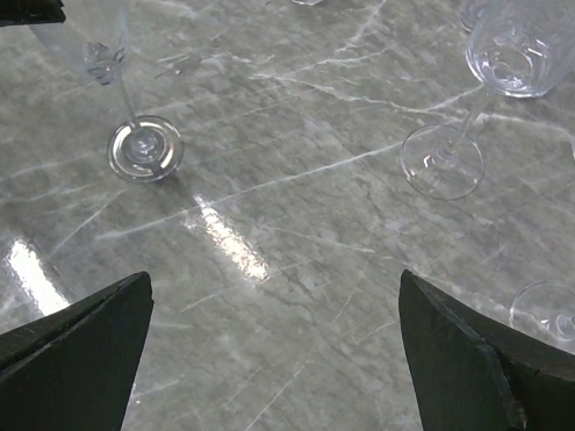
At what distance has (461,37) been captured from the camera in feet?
1.502

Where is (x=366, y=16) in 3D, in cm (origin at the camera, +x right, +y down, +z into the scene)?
(8.0, -20.1, 46.5)

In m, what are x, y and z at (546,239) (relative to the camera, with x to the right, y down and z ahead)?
(0.217, 0.020, 0.379)

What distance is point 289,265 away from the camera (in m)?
0.365

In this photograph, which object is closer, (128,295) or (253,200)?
(128,295)

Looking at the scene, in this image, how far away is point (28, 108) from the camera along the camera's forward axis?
1.359 ft

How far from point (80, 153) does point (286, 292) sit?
0.216m

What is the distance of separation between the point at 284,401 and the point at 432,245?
171mm

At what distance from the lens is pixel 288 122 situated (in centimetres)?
41.5

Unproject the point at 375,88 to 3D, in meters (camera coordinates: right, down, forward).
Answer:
(0.083, -0.119, 0.432)

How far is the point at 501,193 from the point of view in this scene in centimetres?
39.4

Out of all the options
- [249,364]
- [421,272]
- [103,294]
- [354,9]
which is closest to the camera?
[103,294]

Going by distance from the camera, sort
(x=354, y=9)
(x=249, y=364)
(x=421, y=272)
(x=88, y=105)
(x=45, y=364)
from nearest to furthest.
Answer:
(x=45, y=364) < (x=249, y=364) < (x=421, y=272) < (x=88, y=105) < (x=354, y=9)

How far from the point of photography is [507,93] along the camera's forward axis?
282 mm

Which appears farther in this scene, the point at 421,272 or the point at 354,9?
the point at 354,9

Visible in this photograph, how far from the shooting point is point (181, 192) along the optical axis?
0.386 metres

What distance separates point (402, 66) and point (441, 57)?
1.66 inches

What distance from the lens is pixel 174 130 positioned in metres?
0.409

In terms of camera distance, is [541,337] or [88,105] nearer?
[541,337]

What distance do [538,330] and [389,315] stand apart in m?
0.117

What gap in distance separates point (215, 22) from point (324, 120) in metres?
0.154

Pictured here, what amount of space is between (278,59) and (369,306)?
0.812 feet

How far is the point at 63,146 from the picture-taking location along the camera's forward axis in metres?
0.400
